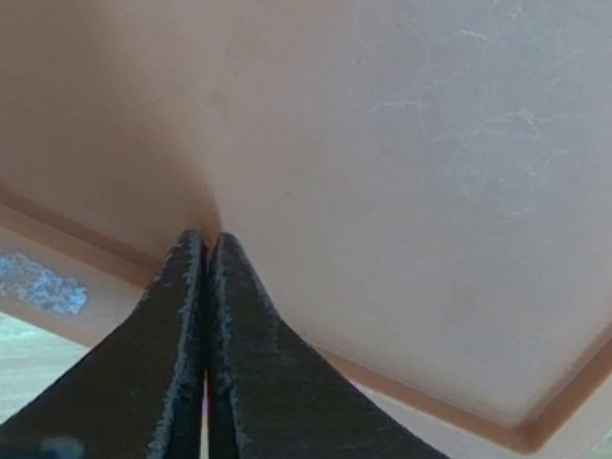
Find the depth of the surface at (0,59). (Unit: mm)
131 millimetres

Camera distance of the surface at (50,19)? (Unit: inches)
5.1 inches

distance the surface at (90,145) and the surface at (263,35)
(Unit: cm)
2.8 centimetres

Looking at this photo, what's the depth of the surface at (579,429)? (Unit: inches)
7.0 inches

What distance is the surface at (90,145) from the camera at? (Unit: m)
0.139 metres

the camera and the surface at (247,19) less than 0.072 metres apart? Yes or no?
no

